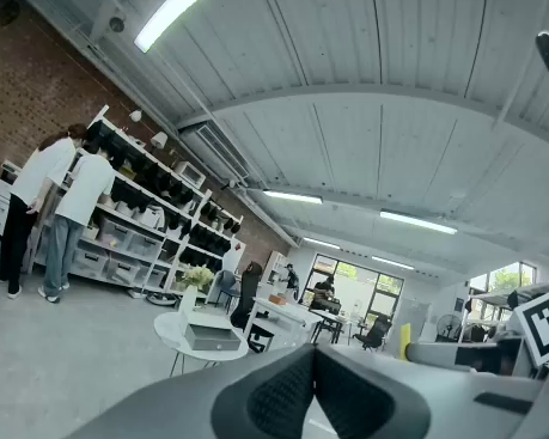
Estimate the distance from the camera to the surface at (160, 205).
=> Approx. 8.5 ft.
So which is further, the surface at (252, 120) or the surface at (195, 219)?
=> The surface at (195, 219).
What distance is there between the surface at (189, 280) and the surface at (144, 287)?
=> Approx. 7.1 ft.
